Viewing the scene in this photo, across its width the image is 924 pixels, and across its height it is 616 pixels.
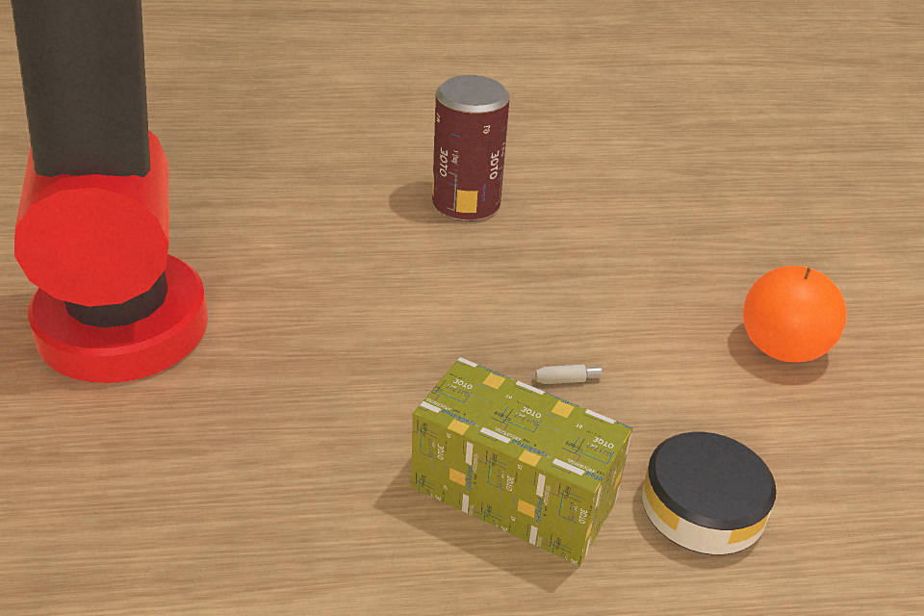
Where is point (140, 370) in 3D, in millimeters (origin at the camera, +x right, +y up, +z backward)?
(-242, -47, -749)

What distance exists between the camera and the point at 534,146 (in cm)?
105.4

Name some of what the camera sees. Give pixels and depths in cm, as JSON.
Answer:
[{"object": "plug", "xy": [567, 373], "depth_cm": 76.8}, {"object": "box", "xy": [519, 458], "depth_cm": 61.6}]

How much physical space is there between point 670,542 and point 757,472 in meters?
0.07

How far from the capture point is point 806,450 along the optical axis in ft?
2.41

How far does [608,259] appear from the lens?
0.91 m

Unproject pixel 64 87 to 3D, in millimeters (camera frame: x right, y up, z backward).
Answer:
(-250, 139, -625)

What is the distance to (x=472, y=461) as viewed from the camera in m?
0.64

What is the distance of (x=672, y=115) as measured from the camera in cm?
112.2

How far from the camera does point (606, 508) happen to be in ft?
2.17

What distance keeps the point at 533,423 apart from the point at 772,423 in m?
0.22

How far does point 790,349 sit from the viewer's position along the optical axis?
774 millimetres

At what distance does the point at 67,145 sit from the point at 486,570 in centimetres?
38.8

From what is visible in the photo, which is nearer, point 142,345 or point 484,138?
point 142,345

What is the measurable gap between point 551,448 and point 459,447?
0.06 m

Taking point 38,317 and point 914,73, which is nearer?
point 38,317

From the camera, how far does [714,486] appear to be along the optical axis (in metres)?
0.66

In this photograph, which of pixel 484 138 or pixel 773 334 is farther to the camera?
pixel 484 138
